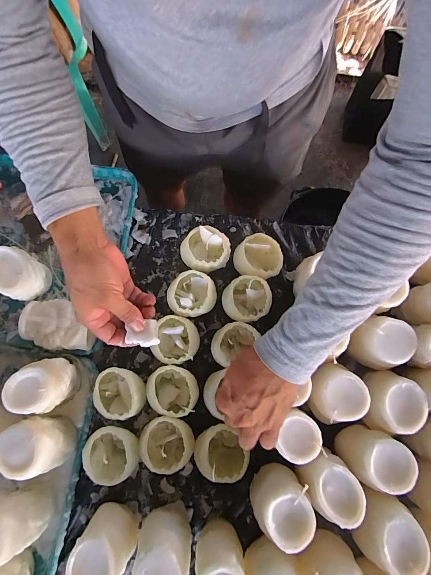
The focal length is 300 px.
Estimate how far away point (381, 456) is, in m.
0.371
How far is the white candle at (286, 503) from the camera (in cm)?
39.4
